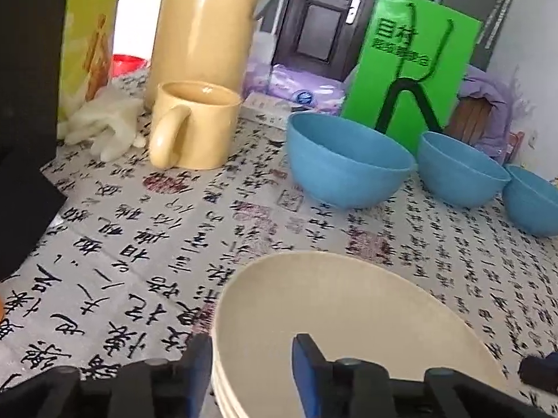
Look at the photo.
Prompt: After a vertical flip of this frame, where would the yellow mug appear: right or left?
Response: left

Prompt: After a top-bottom mirror of this image, would the yellow mug sit in the right or left half?
Response: left

Prompt: Pulling the green paper bag at (417, 47) toward the side edge of the photo it's closest to: left or right?
Response: right

